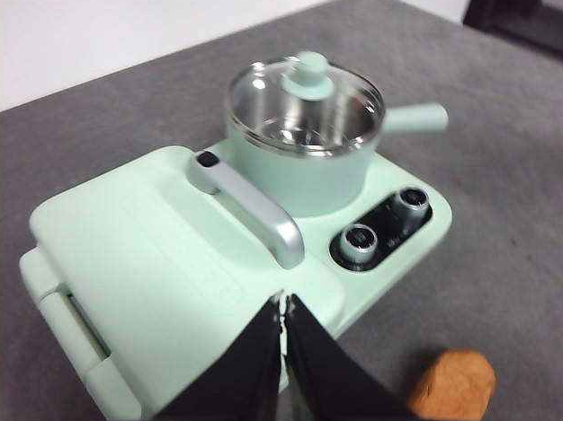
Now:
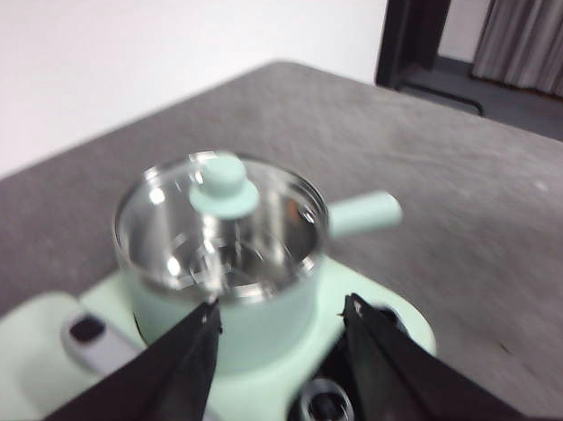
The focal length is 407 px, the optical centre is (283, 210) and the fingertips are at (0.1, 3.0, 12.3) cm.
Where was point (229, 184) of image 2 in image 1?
[314, 73]
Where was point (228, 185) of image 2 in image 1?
[314, 74]
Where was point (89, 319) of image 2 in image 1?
[209, 154]
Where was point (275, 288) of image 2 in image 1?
[333, 151]
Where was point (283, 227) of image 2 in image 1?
[345, 122]
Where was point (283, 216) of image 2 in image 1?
[347, 114]
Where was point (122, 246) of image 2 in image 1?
[233, 110]
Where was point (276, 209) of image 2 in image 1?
[342, 109]
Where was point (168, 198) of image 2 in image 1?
[266, 87]
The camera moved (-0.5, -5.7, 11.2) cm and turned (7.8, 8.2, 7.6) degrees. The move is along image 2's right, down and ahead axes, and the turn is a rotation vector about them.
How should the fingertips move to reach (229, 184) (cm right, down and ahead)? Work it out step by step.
In image 1: (314, 73)
Lens distortion: small
Corrected for the turn = (314, 73) rotated by (-7.8, -8.2, -7.6) degrees = (241, 133)
Shift in y = 133 - 184 = -51 px
Pixels from centre = 133 - 210 = -77 px
Depth = (focal length * move down - pixels from centre * move ahead) / shift = (407 * (-5.7) - (-77) * 11.2) / (-51) = (-2319.9 - (-862.4)) / (-51) = -1457.5 / (-51) = 28.6 cm
Right of the camera = (x - centre x) * depth / focal length = (229 - 283) * 28.6 / 407 = -3.8 cm
Down from the camera = (y - centre y) * depth / focal length = (184 - 210) * 28.6 / 407 = -1.8 cm
Offset = (right, down, depth) - fingertips = (-3.8, -1.8, 28.6) - (0.1, 3.0, 12.3) = (-3.9, -4.8, 16.3) cm
Would closing now pinch that exact spot? no
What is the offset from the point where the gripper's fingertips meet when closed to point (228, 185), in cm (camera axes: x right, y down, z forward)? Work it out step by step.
In image 1: (314, 74)
Lens distortion: small
Corrected for the turn = (314, 74) rotated by (-7.8, -8.2, -7.6) degrees = (242, 134)
Shift in y = 134 - 185 = -51 px
Pixels from centre = 134 - 210 = -76 px
Depth = (focal length * move down - pixels from centre * move ahead) / shift = (407 * (-5.7) - (-76) * 11.2) / (-51) = (-2319.9 - (-851.2)) / (-51) = -1468.7 / (-51) = 28.8 cm
Right of the camera = (x - centre x) * depth / focal length = (228 - 283) * 28.8 / 407 = -3.9 cm
Down from the camera = (y - centre y) * depth / focal length = (185 - 210) * 28.8 / 407 = -1.8 cm
Offset = (right, down, depth) - fingertips = (-3.9, -1.8, 28.8) - (0.1, 3.0, 12.3) = (-4.0, -4.8, 16.5) cm
Would closing now pinch that exact spot? no
